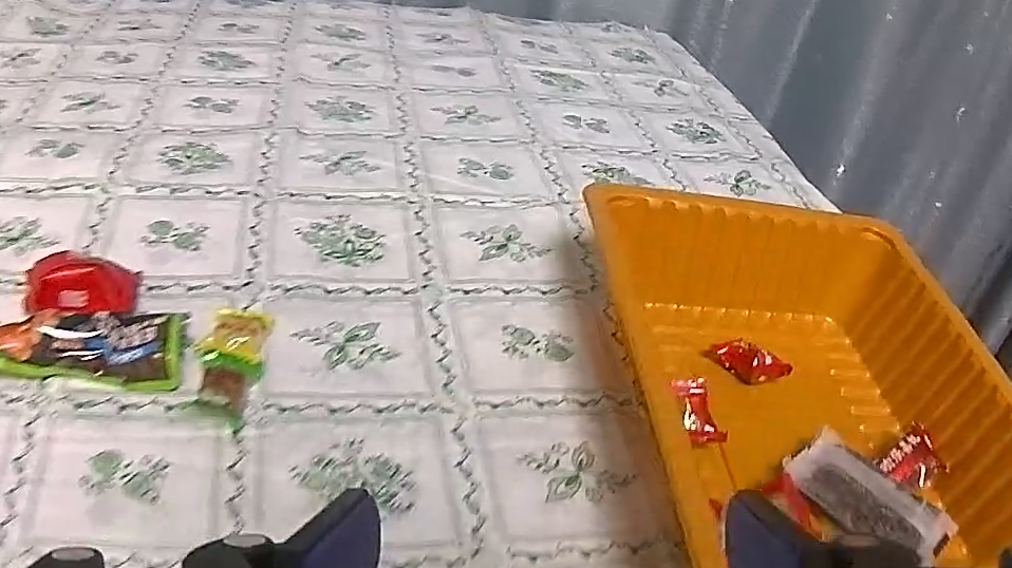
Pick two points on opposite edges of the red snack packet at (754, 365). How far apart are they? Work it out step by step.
Actual size ≈ 4.0 cm
Endpoints: (715, 343), (776, 378)
Apparent size = √((776 - 715)² + (378 - 343)²) = 70 px
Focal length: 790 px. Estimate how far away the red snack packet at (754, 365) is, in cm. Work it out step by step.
Depth = focal length · actual size / apparent size = 790 · 4.0 / 70 = 45.1 cm
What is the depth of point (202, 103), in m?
0.544
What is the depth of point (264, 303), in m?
0.398
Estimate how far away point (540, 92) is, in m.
0.673
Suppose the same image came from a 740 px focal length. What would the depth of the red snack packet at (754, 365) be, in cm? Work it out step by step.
Depth = focal length · actual size / apparent size = 740 · 4.0 / 70 = 42.3 cm
